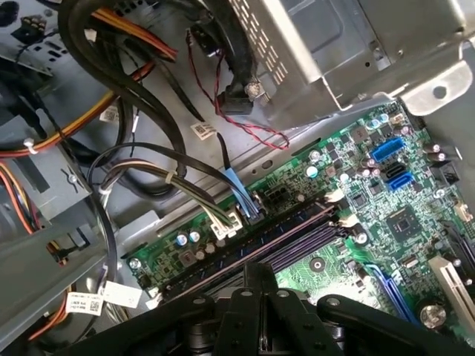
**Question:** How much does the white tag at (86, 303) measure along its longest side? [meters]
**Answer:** Approximately 0.023 m.

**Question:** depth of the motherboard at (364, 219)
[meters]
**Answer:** Its depth is about 0.220 m.

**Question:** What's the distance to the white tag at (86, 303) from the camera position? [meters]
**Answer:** 0.194 m, roughly.

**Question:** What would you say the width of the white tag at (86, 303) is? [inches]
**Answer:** About 0.5 in, judging by the image.

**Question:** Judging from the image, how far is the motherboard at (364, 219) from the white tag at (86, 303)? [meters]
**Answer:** Around 0.205 m, point to point.

